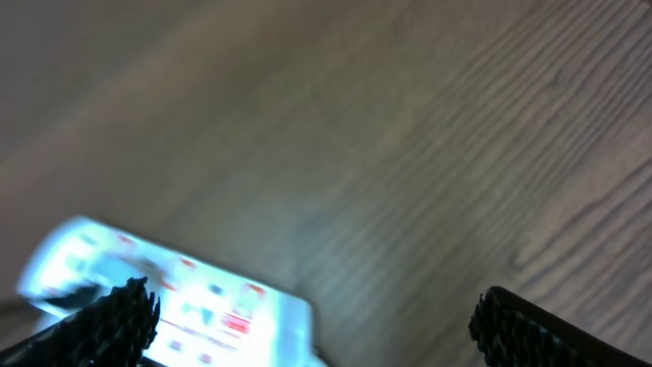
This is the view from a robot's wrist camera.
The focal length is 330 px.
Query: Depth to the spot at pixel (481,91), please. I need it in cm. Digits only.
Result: 27.2
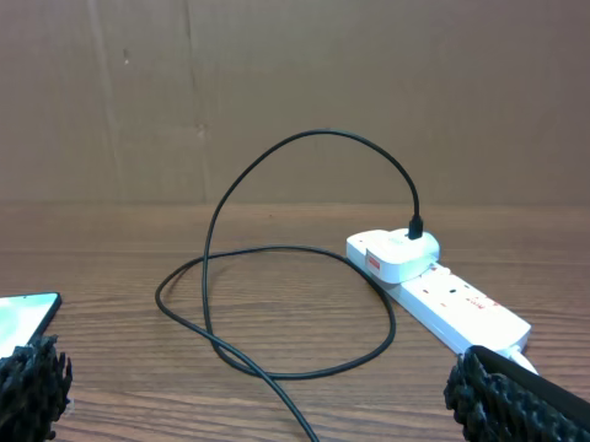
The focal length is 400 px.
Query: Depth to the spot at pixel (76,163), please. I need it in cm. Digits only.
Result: 63.1
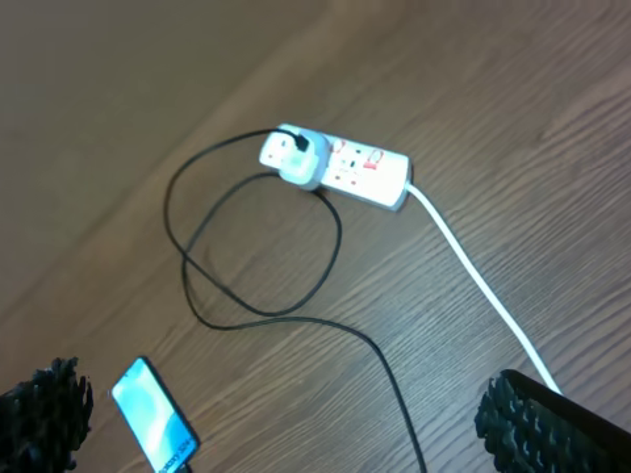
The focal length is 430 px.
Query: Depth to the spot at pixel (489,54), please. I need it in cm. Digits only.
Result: 52.4
